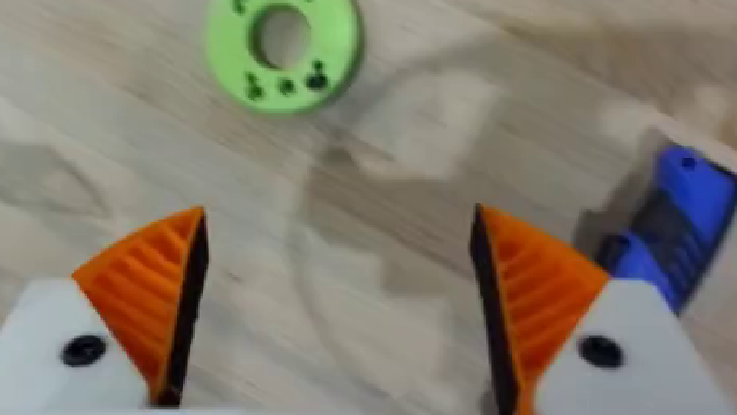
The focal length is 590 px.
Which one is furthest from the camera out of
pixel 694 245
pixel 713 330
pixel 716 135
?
pixel 713 330

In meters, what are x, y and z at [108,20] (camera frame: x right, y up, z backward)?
(-0.164, 0.119, -0.358)

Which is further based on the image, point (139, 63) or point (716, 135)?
point (139, 63)

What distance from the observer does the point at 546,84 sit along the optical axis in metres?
0.34

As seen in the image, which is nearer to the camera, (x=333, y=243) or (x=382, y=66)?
(x=382, y=66)

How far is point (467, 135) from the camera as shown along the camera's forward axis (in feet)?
1.14

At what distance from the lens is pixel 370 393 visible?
1.273ft

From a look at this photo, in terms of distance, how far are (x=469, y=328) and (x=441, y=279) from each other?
0.04m

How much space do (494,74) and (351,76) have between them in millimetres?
82

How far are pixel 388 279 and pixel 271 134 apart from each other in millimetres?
116

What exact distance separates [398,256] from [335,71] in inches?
4.69

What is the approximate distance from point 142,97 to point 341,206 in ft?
0.48

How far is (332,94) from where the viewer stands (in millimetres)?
339

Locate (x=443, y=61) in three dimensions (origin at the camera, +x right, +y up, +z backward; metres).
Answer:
(0.043, 0.084, -0.341)

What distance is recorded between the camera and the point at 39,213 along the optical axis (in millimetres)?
388

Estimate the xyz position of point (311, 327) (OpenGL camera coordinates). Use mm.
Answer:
(-37, -78, -383)

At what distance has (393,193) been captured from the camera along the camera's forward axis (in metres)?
0.36

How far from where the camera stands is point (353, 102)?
1.149 feet

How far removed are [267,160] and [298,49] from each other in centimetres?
7.0

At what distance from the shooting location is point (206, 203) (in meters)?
0.37

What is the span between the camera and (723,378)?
363 mm

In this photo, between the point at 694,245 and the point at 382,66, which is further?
the point at 382,66

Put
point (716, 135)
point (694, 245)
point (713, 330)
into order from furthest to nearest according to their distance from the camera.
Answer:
point (713, 330), point (716, 135), point (694, 245)
